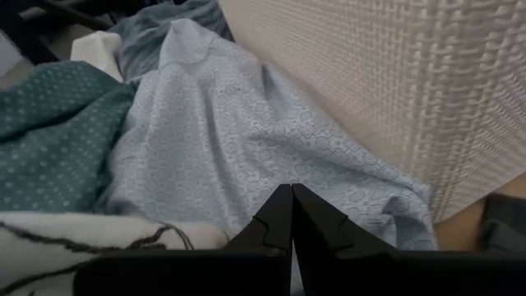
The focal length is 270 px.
* **measured fingertip distance to the light blue garment at 247,123:** 2.4 in
